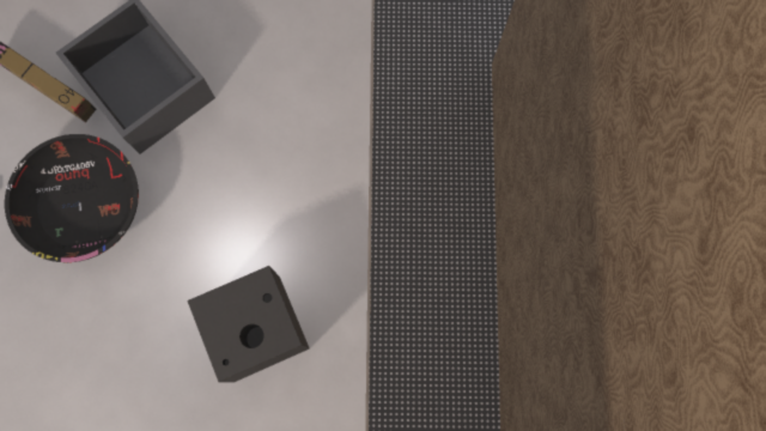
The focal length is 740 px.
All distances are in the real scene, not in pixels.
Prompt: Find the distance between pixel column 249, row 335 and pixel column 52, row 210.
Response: Roughly 188 mm.

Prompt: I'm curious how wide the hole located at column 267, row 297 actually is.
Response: Roughly 7 mm.

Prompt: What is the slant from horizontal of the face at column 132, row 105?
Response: Roughly 0°.

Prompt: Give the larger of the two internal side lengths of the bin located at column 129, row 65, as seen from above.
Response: Roughly 79 mm.

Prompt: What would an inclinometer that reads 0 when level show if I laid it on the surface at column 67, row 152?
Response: Roughly 56°.

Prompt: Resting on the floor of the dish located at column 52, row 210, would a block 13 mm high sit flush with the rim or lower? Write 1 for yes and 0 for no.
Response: 1

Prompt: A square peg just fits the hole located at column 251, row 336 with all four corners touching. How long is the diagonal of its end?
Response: Roughly 16 mm.

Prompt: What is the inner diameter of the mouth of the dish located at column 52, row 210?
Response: Roughly 92 mm.

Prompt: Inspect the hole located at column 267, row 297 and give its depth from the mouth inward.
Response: Roughly 5 mm.

